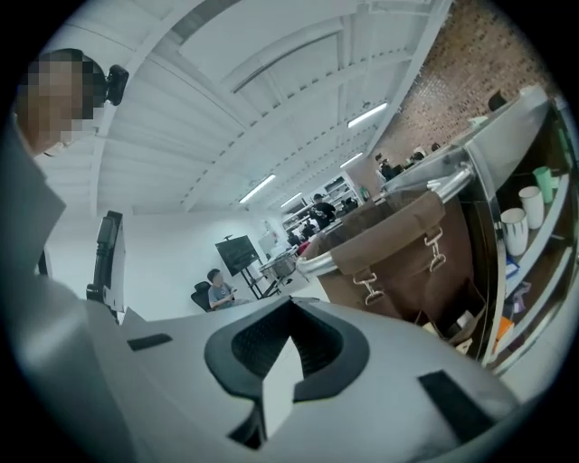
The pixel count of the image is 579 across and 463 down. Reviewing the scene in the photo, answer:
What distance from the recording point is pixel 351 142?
146.60 inches

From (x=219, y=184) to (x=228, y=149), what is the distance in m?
0.974

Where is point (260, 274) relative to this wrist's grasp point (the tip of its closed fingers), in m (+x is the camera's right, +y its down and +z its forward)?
(-0.841, 1.260, 3.562)

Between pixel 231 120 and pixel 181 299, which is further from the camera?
pixel 181 299

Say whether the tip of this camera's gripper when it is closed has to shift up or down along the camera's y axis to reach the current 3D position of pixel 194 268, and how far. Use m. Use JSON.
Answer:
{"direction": "down", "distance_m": 0.760}

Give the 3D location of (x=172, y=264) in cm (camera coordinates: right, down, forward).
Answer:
(-219.7, 68.4, 202.3)

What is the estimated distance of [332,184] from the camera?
14.852 feet

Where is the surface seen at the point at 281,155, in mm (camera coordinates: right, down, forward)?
(-203, -1746, 3067)

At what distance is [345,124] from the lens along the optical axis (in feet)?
8.976

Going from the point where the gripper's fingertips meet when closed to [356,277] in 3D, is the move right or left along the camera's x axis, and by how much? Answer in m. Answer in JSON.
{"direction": "right", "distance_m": 0.094}

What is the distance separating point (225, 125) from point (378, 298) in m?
2.313

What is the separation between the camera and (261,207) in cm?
489.6

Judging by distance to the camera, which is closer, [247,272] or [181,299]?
[181,299]

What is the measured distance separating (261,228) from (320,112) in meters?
3.756

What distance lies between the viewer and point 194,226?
9.264ft

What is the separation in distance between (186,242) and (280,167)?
2945mm

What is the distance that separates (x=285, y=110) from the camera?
173.2cm

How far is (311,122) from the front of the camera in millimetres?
2328

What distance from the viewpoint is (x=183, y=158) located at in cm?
161.2

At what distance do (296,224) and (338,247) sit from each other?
14.381 ft

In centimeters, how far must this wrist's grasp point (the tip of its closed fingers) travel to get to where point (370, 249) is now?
11.7

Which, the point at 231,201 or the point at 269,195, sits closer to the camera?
the point at 231,201

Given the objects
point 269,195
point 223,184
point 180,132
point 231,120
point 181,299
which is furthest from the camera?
point 269,195

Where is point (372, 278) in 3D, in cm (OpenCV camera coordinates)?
(10.6, 6.5, 15.5)

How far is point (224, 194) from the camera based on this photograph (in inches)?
131.28

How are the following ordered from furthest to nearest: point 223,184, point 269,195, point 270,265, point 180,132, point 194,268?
point 269,195, point 270,265, point 223,184, point 194,268, point 180,132

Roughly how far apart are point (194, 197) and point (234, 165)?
1.110 m
